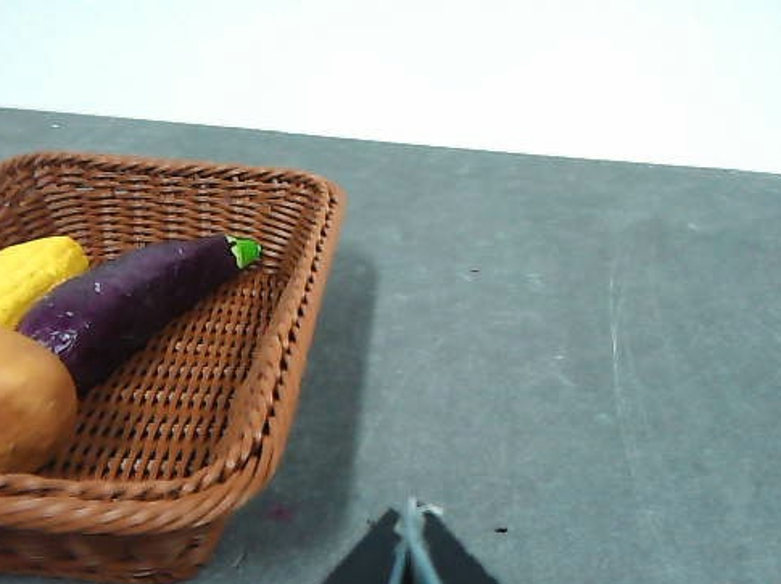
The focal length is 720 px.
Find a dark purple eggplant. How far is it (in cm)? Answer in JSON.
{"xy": [99, 317], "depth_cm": 31.1}
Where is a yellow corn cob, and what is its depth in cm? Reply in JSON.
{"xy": [2, 288], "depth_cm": 31.7}
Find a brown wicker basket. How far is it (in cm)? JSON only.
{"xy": [181, 438], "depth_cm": 30.8}
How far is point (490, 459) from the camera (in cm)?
33.4
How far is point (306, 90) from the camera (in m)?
0.685
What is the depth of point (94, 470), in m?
0.288
